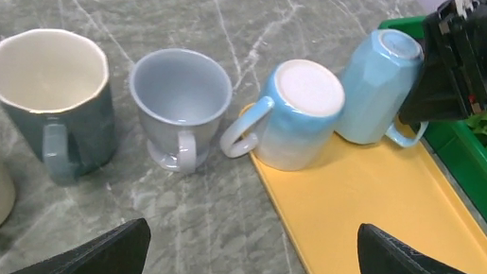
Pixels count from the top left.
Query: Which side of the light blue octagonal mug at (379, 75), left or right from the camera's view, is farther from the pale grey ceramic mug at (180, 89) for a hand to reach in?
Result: right
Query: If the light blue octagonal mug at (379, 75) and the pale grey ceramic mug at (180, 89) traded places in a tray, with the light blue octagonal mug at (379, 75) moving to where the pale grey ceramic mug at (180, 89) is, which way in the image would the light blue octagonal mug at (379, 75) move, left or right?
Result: left
